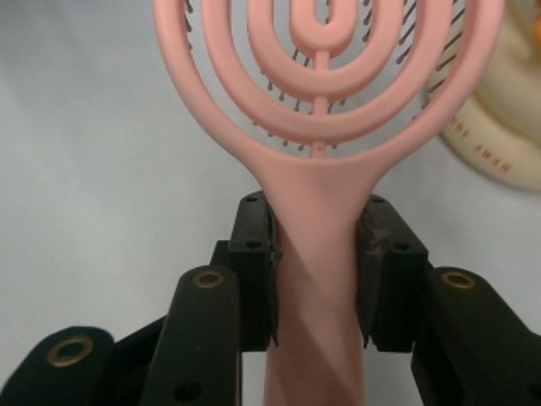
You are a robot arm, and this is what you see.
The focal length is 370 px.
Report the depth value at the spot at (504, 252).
16.9 cm

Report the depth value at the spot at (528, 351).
5.2 cm

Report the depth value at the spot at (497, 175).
16.9 cm

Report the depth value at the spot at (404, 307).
7.4 cm

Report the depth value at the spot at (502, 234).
17.2 cm

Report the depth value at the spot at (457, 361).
5.5 cm

